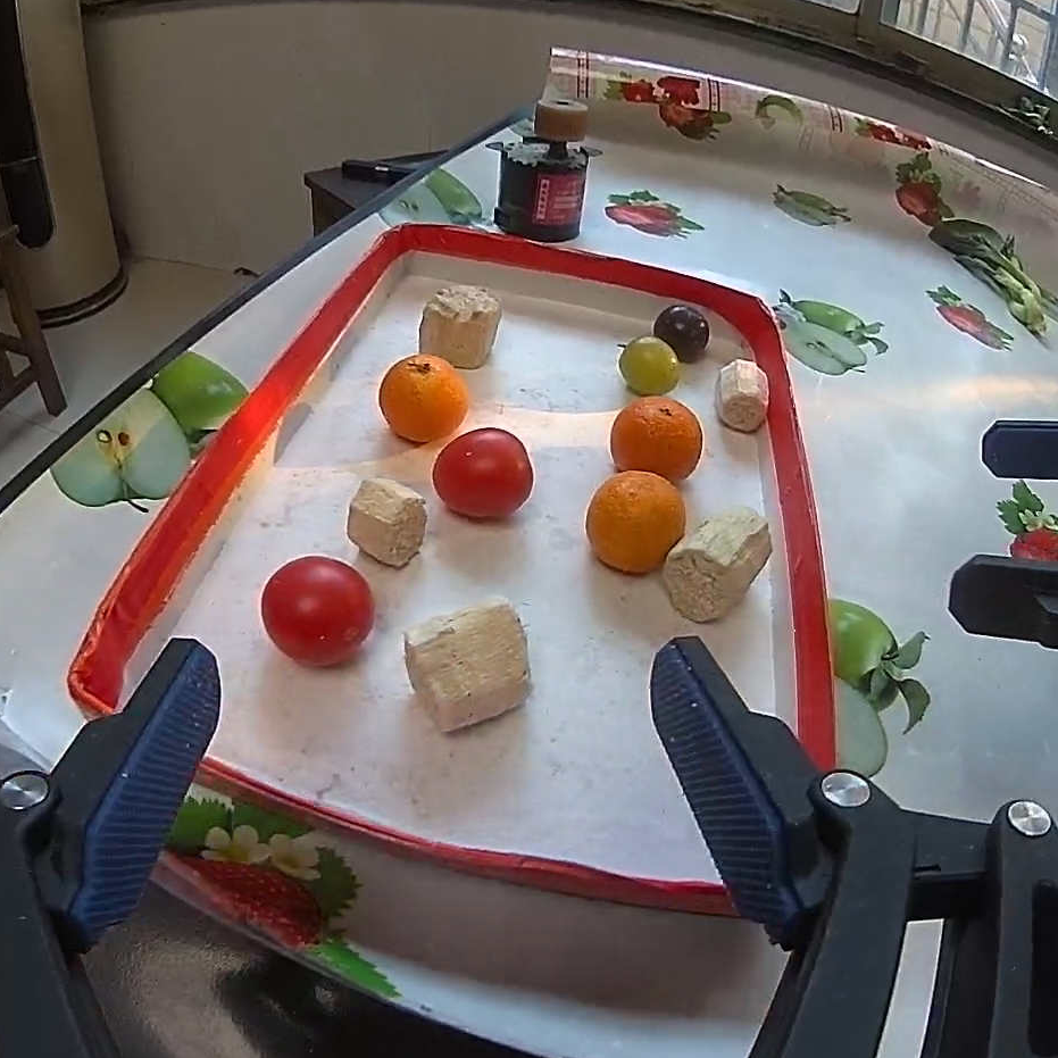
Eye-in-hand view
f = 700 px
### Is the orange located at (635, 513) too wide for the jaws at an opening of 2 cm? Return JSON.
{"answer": true}

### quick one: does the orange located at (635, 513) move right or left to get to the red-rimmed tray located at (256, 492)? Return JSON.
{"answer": "left"}

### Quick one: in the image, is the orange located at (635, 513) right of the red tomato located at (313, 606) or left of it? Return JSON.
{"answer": "right"}

